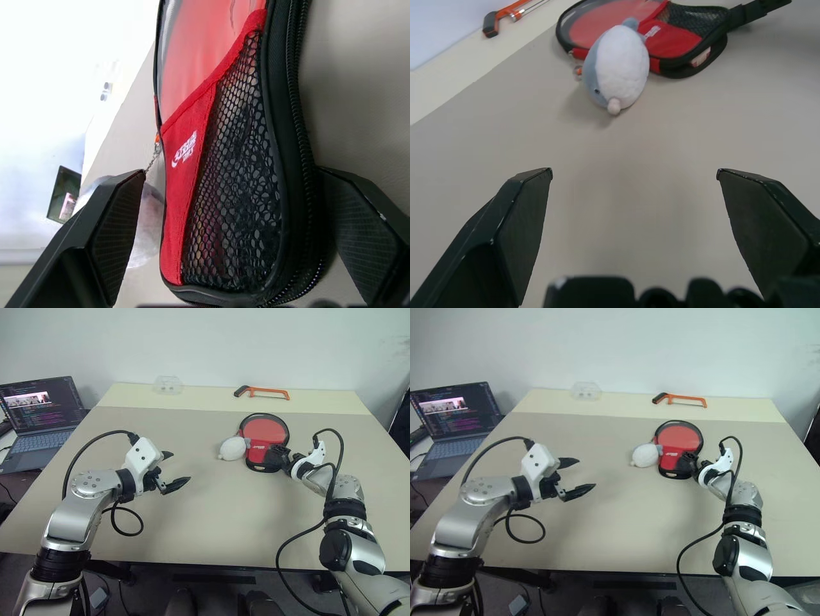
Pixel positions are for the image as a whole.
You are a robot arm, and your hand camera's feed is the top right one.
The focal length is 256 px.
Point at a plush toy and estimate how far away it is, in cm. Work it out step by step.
Pixel: (616, 67)
Edges: (594, 42), (644, 87)
Apparent size = √((644 - 594)² + (87 - 42)²) = 67 px
True size ≈ 6.7 cm
Depth = focal length · true size / apparent size = 256 · 6.7 / 67 = 25.6 cm
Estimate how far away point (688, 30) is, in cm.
29.6
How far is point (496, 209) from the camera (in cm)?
6.5
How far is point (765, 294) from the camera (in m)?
0.071
